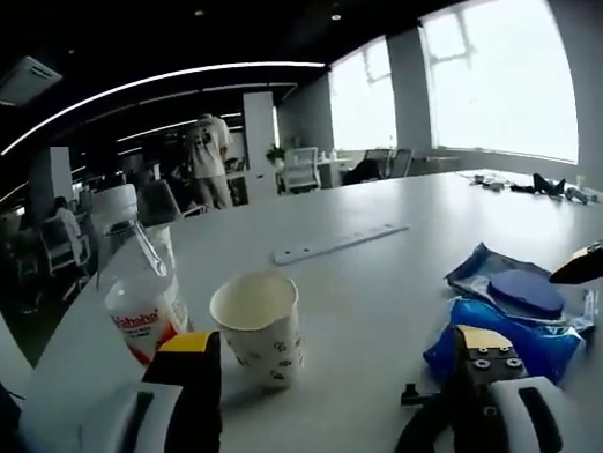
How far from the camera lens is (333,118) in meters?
4.276

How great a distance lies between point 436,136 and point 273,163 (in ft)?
7.623

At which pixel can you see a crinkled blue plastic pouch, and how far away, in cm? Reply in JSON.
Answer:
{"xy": [506, 331], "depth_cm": 13.3}

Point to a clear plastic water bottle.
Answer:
(142, 297)

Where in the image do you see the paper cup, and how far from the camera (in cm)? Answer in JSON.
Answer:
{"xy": [258, 328], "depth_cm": 13.9}

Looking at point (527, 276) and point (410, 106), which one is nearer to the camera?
point (527, 276)

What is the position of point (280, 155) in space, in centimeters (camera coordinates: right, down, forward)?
(-32.7, -104.3, 349.9)

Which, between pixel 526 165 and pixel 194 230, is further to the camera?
pixel 526 165

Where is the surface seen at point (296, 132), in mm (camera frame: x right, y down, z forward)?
(-164, -2327, 5757)

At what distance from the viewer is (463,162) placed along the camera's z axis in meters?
2.080

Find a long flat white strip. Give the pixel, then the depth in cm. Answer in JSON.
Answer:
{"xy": [339, 243], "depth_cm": 45.9}

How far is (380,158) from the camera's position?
2.637m

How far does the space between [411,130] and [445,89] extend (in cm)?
74.2

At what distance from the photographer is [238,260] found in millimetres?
442

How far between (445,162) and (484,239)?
6.862ft

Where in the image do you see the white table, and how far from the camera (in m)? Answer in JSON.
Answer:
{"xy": [373, 279], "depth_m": 0.320}

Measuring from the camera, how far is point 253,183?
306.7 cm

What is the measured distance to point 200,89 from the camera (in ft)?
14.009

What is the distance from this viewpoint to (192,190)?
2.301 meters

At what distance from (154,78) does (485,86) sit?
4569 millimetres

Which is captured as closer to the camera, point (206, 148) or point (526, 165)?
point (526, 165)

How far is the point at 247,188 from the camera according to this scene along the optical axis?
120.54 inches
